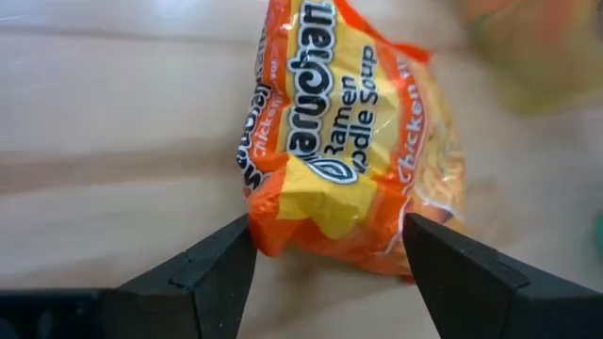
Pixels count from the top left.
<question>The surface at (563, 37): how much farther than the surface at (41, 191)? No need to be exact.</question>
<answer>The surface at (563, 37) is more remote from the camera than the surface at (41, 191) by 9 cm.</answer>
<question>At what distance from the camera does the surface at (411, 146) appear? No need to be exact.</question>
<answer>The picture puts the surface at (411, 146) at a depth of 11 cm.</answer>
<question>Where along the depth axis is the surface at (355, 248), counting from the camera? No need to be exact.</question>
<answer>The surface at (355, 248) appears at a camera distance of 11 cm.</answer>
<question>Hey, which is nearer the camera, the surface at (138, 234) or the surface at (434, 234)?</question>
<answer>The nearer to the camera, of the surface at (138, 234) and the surface at (434, 234), is the surface at (434, 234).</answer>
